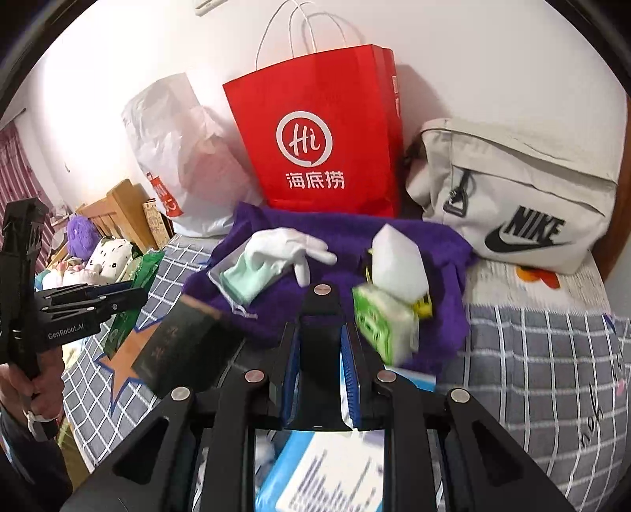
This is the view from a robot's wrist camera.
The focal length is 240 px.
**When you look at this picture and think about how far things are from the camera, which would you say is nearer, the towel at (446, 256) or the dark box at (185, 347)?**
the dark box

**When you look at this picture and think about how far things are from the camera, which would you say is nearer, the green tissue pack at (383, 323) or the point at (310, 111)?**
the green tissue pack at (383, 323)

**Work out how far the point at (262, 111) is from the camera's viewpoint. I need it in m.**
around 0.296 metres

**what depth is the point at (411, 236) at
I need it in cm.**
around 31.1 centimetres

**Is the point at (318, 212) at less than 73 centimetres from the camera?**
yes

